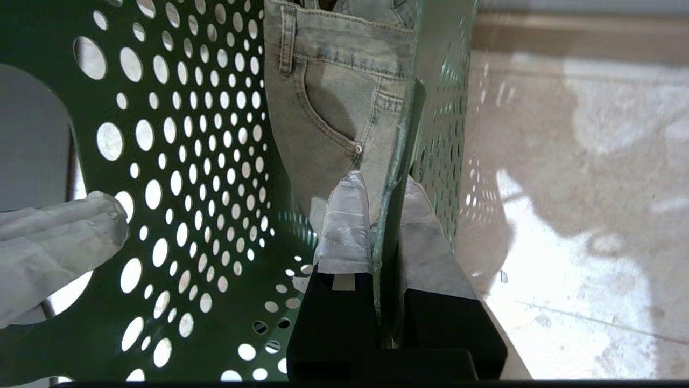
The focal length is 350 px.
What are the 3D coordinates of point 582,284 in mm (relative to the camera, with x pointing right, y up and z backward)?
(348, -127, -514)

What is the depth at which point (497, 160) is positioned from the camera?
1.798 ft

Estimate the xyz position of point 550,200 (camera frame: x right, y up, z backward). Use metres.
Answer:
(0.307, -0.004, -0.525)

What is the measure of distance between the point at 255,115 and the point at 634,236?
53.9 cm

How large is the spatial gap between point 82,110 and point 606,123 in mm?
600

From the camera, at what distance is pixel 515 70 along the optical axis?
50.2cm

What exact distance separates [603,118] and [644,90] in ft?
0.19

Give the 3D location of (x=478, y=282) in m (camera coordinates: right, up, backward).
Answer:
(0.211, -0.136, -0.562)

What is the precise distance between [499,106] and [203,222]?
18.58 inches

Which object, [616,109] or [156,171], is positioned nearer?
[156,171]

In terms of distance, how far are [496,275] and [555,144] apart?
22.0 centimetres

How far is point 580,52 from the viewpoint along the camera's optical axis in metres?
0.46

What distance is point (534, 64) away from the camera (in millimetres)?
492

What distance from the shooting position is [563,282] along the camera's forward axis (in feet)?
1.72

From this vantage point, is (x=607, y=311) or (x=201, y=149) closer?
(x=201, y=149)

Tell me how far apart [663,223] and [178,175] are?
1.987 feet

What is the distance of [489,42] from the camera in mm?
485

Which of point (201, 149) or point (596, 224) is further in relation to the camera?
point (596, 224)

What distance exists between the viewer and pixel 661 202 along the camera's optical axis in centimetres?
48.0

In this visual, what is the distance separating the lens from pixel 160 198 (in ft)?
0.65

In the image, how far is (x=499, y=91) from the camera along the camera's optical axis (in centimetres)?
52.2
